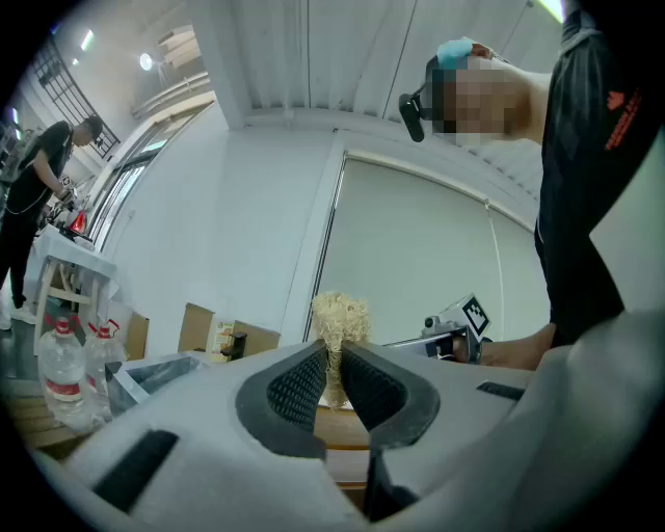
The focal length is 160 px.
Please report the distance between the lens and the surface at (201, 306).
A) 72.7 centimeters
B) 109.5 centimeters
A) 72.7 centimeters
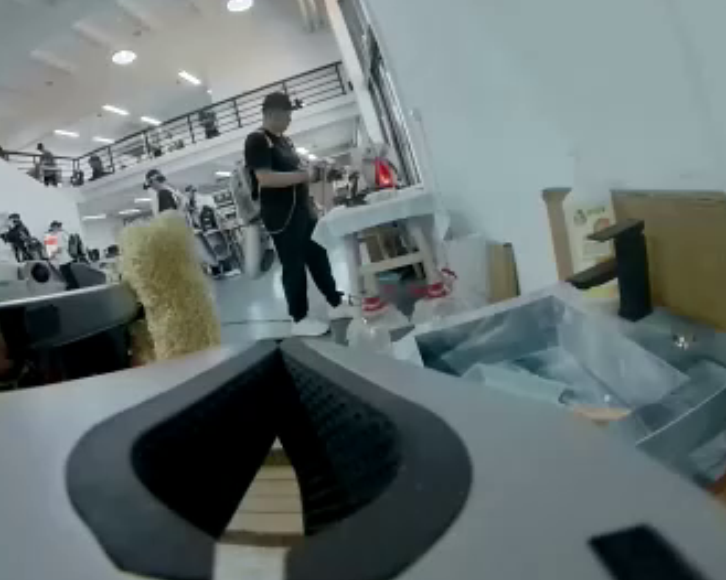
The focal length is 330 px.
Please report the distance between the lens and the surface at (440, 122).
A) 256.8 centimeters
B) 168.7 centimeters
B) 168.7 centimeters
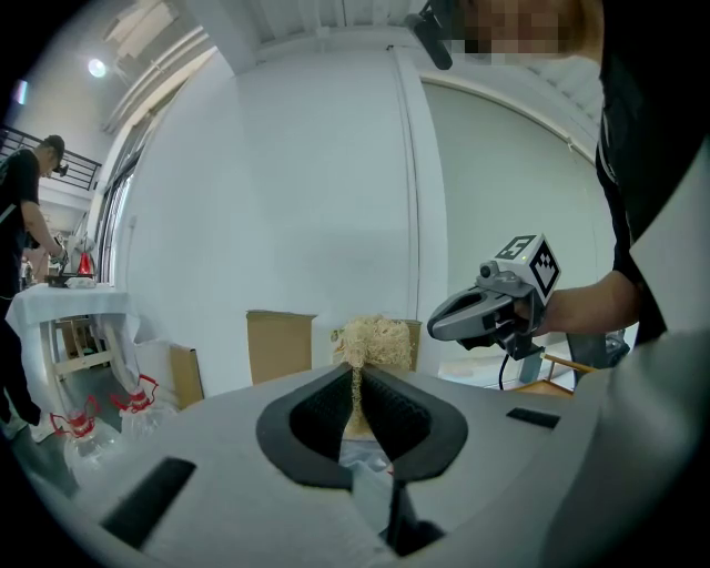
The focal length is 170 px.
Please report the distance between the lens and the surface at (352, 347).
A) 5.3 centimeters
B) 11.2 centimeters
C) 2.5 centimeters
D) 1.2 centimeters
B) 11.2 centimeters
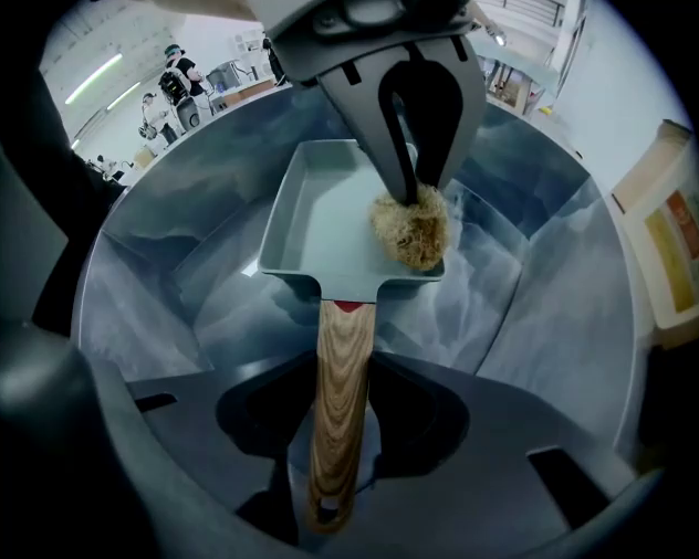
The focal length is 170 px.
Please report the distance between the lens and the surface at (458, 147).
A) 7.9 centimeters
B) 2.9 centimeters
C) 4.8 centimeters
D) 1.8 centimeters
A) 7.9 centimeters
